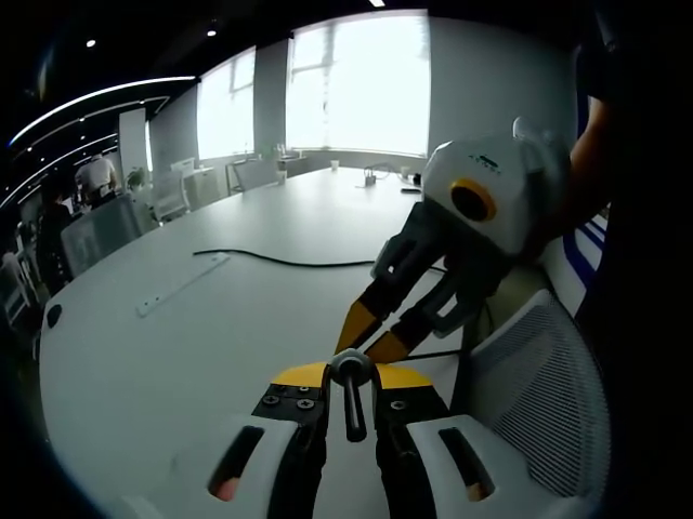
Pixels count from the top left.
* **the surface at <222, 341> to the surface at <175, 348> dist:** 0.10 metres
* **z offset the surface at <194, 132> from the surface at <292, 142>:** 0.61 metres
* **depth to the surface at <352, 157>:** 2.56 metres
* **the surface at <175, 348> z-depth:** 0.29 metres
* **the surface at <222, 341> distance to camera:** 0.32 metres
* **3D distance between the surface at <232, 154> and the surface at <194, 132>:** 1.48 metres
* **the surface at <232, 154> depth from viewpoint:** 3.39 metres
